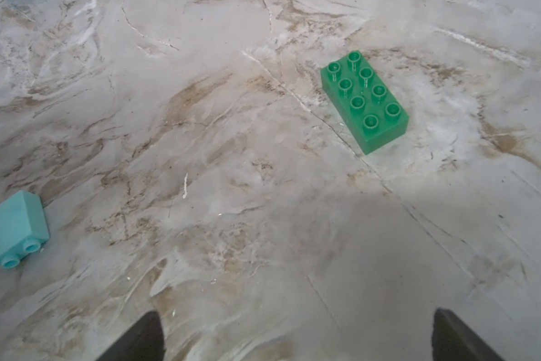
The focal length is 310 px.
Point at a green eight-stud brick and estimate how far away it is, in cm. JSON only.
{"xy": [374, 114], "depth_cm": 19.2}
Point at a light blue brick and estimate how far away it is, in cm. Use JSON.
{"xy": [15, 223], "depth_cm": 21.4}
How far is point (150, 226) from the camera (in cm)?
21.2
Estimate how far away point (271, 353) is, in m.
0.17
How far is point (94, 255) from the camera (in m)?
0.21
